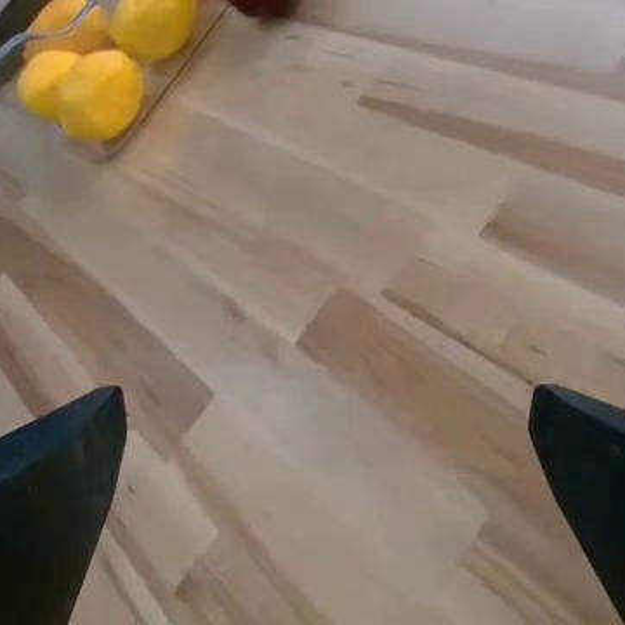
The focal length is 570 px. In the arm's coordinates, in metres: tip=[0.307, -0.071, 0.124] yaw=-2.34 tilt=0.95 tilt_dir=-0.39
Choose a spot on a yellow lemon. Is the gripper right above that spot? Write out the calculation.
Yellow lemon: at (105, 80)
Where the gripper would land: (479, 511)
Error right in the picture ≈ -0.200 m
Error up in the picture ≈ 0.299 m
Picture right, in the arm's axes = (cos(yaw), sin(yaw)) = (cos(-2.34), sin(-2.34)) = (-0.696, -0.718)
Picture up, in the arm's axes = (-sin(yaw), cos(yaw)) = (0.718, -0.696)
Move = error right × picture right + error up × picture up = -0.200 × (-0.696, -0.718) + 0.299 × (0.718, -0.696) = (0.354, -0.065) m
Target = tip + move = (0.307, -0.071) + (0.354, -0.065) = (0.661, -0.136) m
Length of the move = √(0.354² + (-0.065)²) = 0.360 m
Lined up (within 0.02 m)? 0.360 ≥ 0.02, so no
